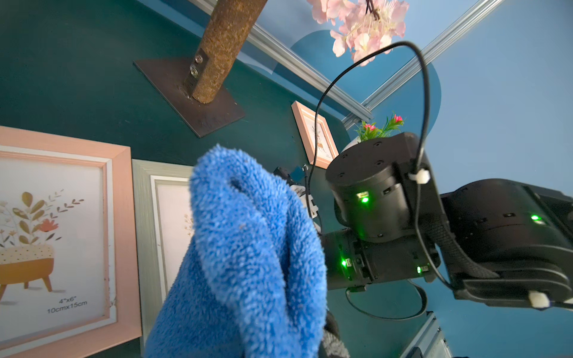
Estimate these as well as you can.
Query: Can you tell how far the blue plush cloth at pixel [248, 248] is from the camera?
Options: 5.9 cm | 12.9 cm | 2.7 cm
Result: 5.9 cm
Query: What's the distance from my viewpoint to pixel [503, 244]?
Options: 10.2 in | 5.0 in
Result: 5.0 in
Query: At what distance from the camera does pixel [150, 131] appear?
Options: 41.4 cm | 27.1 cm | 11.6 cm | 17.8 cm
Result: 27.1 cm
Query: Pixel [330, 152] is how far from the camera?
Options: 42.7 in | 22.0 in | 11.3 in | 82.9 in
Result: 22.0 in
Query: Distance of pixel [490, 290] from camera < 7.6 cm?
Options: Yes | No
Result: No
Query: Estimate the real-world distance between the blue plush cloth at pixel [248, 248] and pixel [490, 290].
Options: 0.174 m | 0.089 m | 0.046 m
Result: 0.174 m
